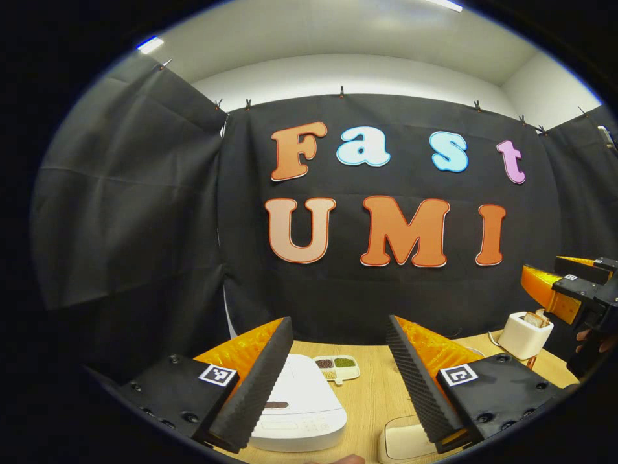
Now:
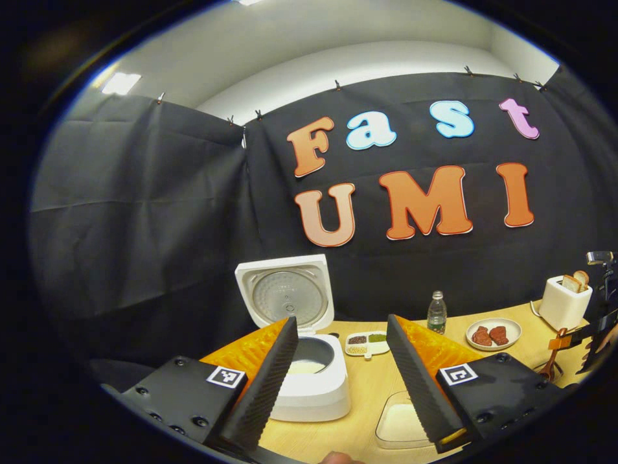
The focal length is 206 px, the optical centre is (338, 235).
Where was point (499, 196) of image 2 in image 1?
[476, 235]
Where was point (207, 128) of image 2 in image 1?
[192, 107]
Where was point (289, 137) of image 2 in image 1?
[274, 135]
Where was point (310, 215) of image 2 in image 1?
[279, 225]
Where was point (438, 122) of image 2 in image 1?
[434, 152]
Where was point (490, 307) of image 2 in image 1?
[451, 336]
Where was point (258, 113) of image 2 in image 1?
[248, 102]
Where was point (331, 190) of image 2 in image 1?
[309, 203]
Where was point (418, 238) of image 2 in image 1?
[392, 267]
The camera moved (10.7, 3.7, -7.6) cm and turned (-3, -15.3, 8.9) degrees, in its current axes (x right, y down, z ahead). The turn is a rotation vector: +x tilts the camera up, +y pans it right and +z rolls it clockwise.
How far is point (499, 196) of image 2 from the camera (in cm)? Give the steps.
Same point in image 1: (476, 235)
Lens distortion: too large to triangulate
Estimated depth ≈ 62.8 cm
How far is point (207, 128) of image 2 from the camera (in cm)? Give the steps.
Same point in image 1: (192, 107)
Lens distortion: too large to triangulate
Estimated depth ≈ 87.1 cm
